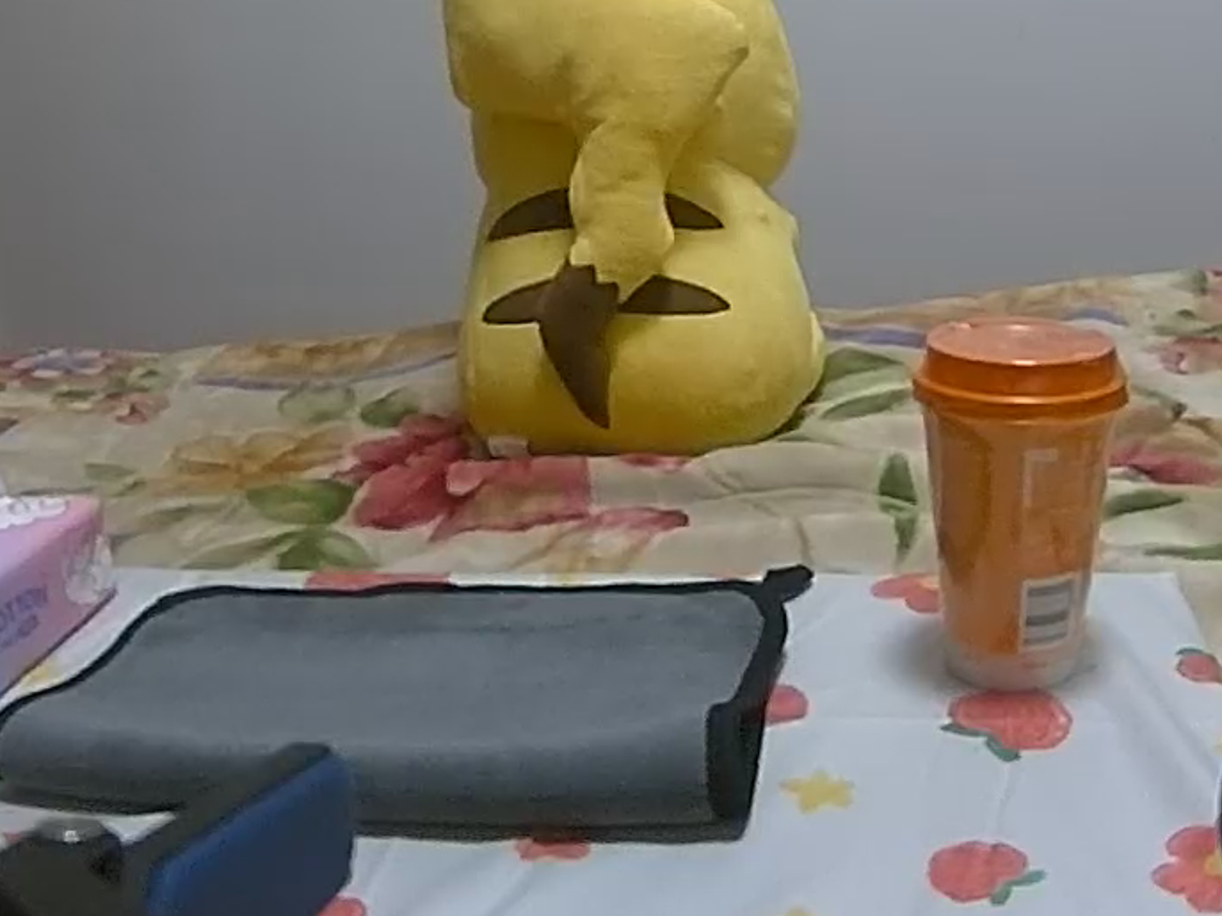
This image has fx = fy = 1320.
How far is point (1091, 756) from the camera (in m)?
0.458
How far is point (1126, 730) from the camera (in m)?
0.474
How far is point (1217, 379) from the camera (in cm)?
92.1
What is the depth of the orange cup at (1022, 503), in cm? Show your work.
True size: about 6.4 cm
Edges: (932, 503), (1101, 503)
Size in the image = 1101 - 932 = 169 px
Depth = focal length * true size / size in the image = 1320 * 6.4 / 169 = 50.0 cm
